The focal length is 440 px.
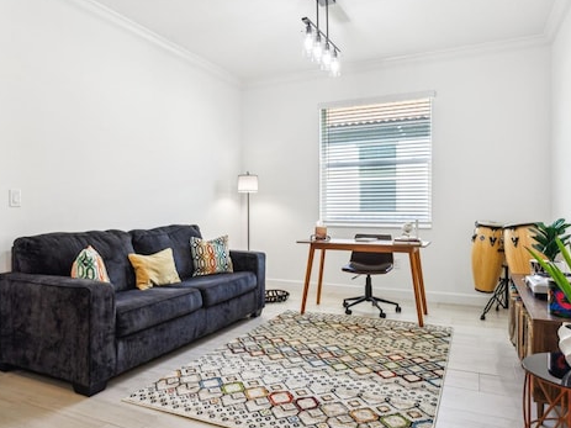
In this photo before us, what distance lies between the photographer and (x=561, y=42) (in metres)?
4.01

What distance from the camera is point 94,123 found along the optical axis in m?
3.60

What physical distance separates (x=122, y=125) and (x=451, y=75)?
11.4ft

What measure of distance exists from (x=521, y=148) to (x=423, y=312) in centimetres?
193

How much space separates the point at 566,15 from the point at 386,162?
2107 millimetres

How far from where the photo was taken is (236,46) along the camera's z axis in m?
4.61

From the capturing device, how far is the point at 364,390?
2.58 metres

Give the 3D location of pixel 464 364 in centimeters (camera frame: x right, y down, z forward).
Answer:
(118, 100, 305)

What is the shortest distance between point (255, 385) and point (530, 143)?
12.2ft

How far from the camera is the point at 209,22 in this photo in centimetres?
398

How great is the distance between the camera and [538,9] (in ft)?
12.7

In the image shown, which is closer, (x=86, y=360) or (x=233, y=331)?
(x=86, y=360)

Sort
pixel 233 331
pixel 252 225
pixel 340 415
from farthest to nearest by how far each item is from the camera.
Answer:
pixel 252 225 → pixel 233 331 → pixel 340 415

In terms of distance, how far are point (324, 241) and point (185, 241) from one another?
132cm

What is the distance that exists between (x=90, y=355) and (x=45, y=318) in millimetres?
390

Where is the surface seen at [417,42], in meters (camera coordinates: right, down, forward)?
(1.34, -1.75, 4.59)

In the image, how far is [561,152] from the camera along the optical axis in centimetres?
405

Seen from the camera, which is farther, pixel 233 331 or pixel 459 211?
pixel 459 211

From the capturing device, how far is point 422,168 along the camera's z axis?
5.06 m

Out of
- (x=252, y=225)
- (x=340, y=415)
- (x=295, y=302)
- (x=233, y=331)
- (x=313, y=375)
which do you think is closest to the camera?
(x=340, y=415)

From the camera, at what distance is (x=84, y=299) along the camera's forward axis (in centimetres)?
239

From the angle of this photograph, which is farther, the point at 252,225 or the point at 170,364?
the point at 252,225

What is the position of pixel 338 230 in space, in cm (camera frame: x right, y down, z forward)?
(63, 19, 544)
